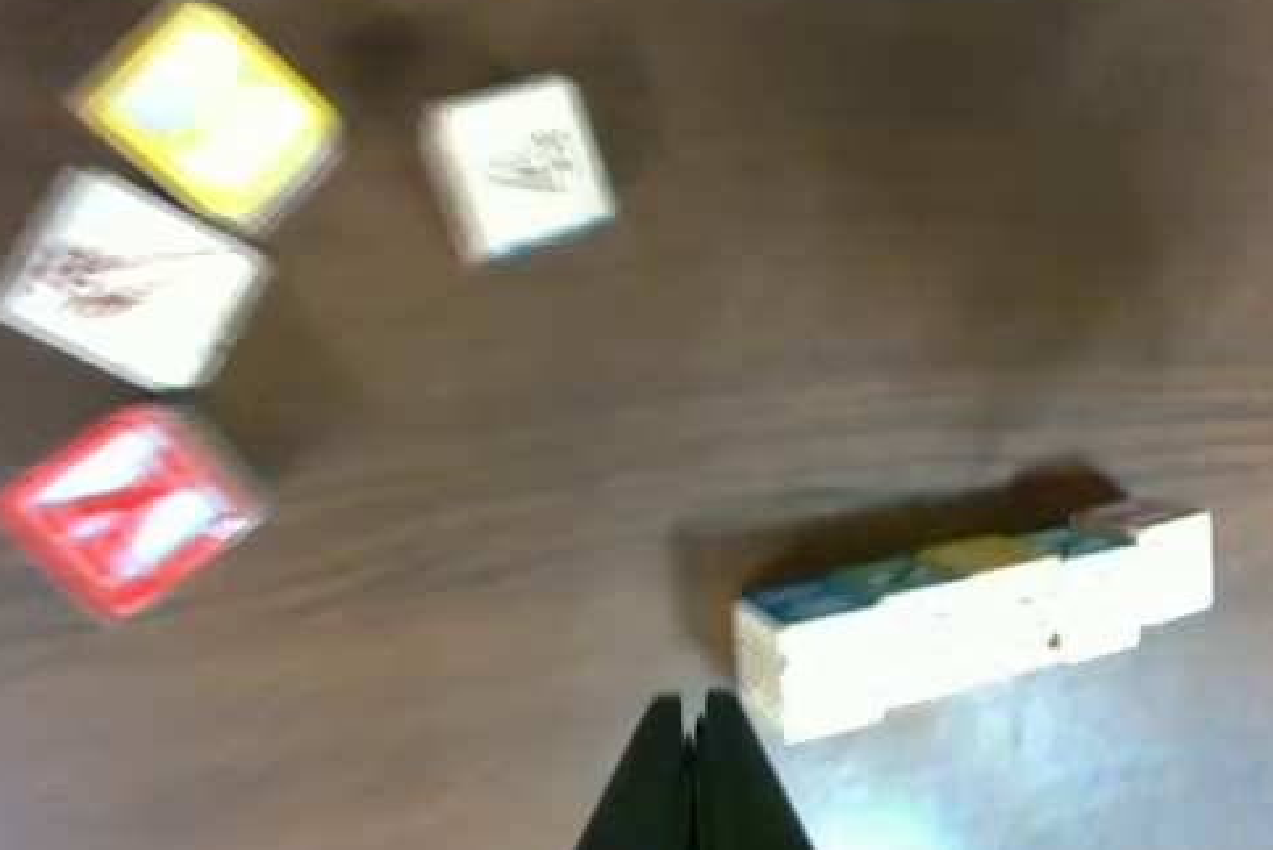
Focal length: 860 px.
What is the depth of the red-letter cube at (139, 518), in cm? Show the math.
True size: about 3.2 cm
Endpoints: (77, 435), (185, 578)
Apparent size = sqrt((185 - 77)^2 + (578 - 435)^2) = 179 px
Distance from the camera = focal length * true size / apparent size = 860 * 3.2 / 179 = 15.4 cm
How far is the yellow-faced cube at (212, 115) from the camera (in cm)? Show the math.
True size: about 3.2 cm
Endpoints: (157, 181), (270, 48)
Apparent size = sqrt((270 - 157)^2 + (181 - 48)^2) = 175 px
Distance from the camera = focal length * true size / apparent size = 860 * 3.2 / 175 = 15.7 cm
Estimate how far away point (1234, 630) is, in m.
0.317
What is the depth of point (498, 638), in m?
0.217
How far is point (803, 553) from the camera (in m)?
0.247
